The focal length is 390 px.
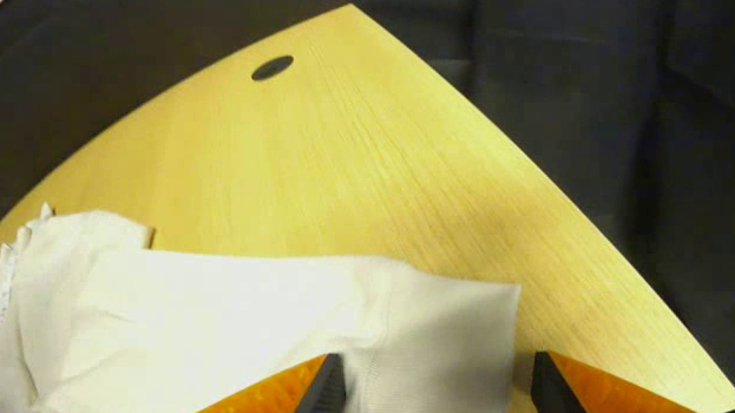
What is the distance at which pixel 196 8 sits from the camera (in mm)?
424

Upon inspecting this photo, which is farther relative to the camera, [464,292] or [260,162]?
[260,162]

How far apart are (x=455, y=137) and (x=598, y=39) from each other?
0.332m

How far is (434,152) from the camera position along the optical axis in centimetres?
23.3

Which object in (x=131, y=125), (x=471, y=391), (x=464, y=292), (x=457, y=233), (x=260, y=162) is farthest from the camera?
(x=131, y=125)

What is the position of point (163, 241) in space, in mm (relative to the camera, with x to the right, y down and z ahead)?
(-165, 32, 272)

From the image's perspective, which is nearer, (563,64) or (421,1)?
(563,64)

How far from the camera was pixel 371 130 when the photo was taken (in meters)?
0.272

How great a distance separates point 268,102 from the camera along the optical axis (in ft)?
1.163

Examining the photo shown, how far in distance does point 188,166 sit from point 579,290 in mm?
327

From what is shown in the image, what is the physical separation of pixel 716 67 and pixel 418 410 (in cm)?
45.8

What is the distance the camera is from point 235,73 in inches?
17.37

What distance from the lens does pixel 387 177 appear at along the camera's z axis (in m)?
0.233

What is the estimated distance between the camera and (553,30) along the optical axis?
410 millimetres

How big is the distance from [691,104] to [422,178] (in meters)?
0.378

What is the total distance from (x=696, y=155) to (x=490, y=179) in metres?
0.366

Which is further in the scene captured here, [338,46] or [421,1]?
[421,1]

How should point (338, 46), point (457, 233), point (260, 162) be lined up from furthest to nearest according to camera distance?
point (338, 46) → point (260, 162) → point (457, 233)

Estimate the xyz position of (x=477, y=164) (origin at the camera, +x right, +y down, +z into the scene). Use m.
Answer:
(0.064, -0.028, 0.214)

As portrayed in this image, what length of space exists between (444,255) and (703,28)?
1.324 ft

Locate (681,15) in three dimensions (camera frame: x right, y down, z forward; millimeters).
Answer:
(338, -246, 260)

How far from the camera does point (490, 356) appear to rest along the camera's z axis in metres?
0.140

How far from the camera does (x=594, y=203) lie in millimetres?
563
